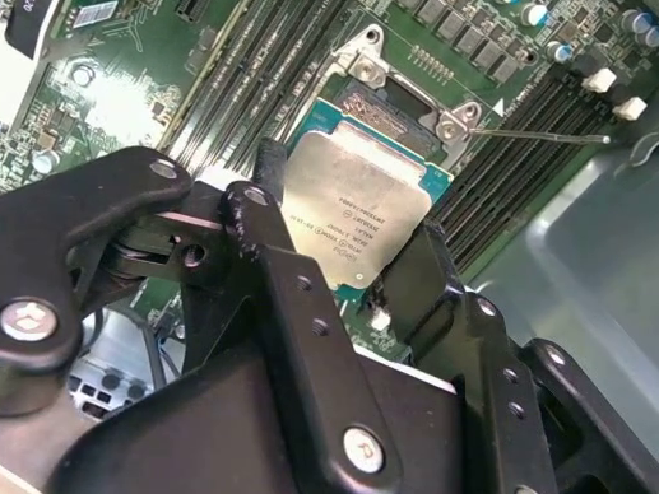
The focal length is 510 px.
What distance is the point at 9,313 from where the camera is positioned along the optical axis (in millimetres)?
58

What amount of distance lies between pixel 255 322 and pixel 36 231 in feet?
0.120

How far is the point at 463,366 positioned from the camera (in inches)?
3.97

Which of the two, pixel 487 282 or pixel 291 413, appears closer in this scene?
pixel 291 413

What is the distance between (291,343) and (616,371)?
0.522 feet

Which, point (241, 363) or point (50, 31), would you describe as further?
point (50, 31)

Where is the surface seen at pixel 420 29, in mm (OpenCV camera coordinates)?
(38, -92, 212)

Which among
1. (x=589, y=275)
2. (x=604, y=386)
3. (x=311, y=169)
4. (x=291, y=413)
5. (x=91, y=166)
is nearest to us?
(x=291, y=413)

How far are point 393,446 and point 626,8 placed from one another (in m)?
0.228

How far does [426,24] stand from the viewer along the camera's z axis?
8.30 inches

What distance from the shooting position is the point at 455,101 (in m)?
0.228

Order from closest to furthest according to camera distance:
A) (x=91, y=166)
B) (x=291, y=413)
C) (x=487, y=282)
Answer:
(x=291, y=413), (x=91, y=166), (x=487, y=282)

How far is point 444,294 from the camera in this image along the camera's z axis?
126 mm

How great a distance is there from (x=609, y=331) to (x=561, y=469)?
11.1 centimetres

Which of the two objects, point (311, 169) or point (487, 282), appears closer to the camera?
point (311, 169)

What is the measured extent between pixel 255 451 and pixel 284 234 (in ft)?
0.158

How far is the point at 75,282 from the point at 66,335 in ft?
0.084

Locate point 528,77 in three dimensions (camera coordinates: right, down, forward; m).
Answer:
(0.089, -0.076, 0.225)

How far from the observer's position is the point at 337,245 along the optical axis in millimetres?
149

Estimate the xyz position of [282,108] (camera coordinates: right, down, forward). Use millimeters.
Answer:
(-21, -62, 224)

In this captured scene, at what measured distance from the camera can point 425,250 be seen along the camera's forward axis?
0.140 meters

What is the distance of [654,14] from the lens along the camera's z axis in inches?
8.49

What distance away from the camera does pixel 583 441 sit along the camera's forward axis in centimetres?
10.1
